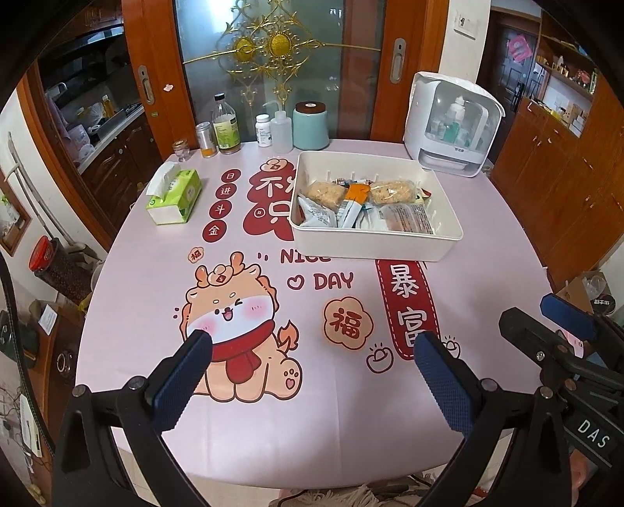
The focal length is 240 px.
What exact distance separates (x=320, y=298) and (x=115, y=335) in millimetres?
411

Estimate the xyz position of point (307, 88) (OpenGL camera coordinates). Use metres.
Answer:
(-0.010, 0.545, -0.598)

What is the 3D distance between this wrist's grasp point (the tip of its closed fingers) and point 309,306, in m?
0.26

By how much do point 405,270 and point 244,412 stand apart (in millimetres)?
369

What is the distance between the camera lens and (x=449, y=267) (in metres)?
0.43

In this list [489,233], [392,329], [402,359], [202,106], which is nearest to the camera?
[402,359]

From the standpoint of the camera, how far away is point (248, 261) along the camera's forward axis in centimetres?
43.9

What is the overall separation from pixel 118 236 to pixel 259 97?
588mm

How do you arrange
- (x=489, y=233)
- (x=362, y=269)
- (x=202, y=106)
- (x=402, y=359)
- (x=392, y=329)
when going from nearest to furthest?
1. (x=402, y=359)
2. (x=392, y=329)
3. (x=362, y=269)
4. (x=489, y=233)
5. (x=202, y=106)

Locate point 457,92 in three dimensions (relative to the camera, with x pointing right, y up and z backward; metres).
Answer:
(0.404, 0.473, -0.436)

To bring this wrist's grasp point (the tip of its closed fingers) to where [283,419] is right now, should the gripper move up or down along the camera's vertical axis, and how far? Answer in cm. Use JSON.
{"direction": "down", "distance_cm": 18.5}

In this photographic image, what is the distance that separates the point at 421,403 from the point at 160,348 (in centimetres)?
43.4

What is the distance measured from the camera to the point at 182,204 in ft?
1.54

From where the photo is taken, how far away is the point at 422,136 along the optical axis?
0.54m

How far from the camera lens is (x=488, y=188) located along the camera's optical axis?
60.5 cm

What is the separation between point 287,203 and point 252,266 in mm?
177

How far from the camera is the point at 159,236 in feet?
1.56

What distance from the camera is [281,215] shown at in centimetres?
50.6

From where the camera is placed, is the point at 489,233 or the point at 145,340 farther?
the point at 489,233

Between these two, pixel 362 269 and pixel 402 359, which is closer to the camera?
pixel 402 359

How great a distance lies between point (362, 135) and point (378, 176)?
1.021 ft

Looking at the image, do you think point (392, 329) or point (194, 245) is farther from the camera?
point (194, 245)

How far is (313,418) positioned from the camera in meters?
0.29

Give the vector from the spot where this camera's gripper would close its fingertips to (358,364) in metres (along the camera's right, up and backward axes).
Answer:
(0.073, -0.115, -0.205)

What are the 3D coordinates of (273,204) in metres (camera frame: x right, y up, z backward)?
(-0.084, 0.135, -0.526)

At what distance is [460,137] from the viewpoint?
0.52 meters

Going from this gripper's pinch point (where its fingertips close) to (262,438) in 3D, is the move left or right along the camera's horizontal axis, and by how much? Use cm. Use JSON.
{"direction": "left", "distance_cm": 6.7}
